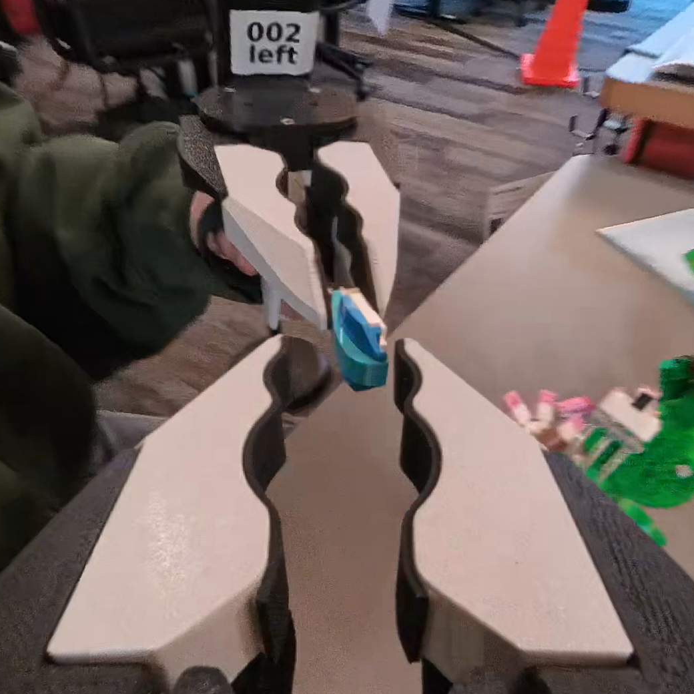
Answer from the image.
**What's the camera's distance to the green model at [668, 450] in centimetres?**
30.8

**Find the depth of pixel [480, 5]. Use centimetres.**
439.3

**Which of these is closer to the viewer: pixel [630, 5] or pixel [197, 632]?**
pixel [197, 632]

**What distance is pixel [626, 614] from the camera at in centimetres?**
6.5

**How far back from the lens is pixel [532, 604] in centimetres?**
6.6

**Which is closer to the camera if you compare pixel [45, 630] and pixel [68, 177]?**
pixel [45, 630]

